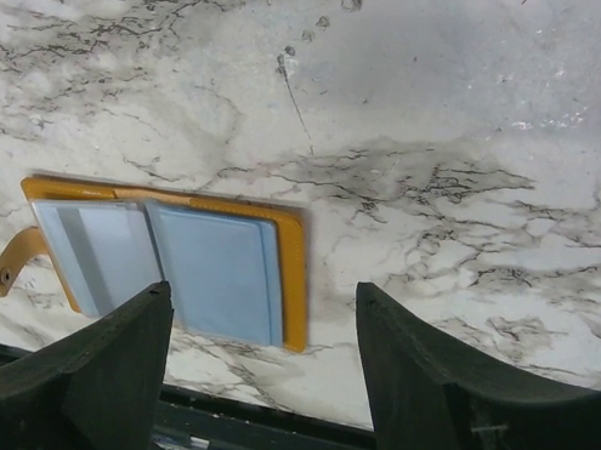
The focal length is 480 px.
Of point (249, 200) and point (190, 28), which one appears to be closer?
point (190, 28)

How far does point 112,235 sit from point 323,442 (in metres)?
0.215

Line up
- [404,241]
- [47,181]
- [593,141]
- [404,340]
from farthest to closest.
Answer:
[47,181] → [404,241] → [593,141] → [404,340]

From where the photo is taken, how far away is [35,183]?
9.85 inches

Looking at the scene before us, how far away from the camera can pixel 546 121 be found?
178 mm

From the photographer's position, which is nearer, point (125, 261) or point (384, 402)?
point (384, 402)

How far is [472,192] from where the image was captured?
20.2 centimetres

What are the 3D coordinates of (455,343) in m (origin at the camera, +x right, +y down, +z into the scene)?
(0.030, 0.023, 0.094)

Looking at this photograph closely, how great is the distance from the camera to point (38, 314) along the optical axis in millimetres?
345

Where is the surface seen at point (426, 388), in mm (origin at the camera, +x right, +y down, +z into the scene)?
(20, 26, 75)

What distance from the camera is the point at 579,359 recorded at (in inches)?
9.66

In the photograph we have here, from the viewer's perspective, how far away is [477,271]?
0.743 ft

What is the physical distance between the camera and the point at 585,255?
0.208m

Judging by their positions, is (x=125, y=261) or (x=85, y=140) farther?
(x=125, y=261)

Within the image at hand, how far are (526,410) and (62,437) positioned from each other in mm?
66

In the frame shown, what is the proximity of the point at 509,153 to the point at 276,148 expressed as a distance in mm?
95

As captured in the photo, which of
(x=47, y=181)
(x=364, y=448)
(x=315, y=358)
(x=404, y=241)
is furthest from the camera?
(x=364, y=448)

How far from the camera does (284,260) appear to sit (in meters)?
0.240

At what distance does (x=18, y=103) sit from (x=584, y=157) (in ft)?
0.834

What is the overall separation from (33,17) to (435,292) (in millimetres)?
225

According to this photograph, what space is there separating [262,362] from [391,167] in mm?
169

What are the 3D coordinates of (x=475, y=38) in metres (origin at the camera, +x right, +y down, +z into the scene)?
(0.060, -0.065, 0.167)

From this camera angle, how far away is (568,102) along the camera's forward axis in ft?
0.565
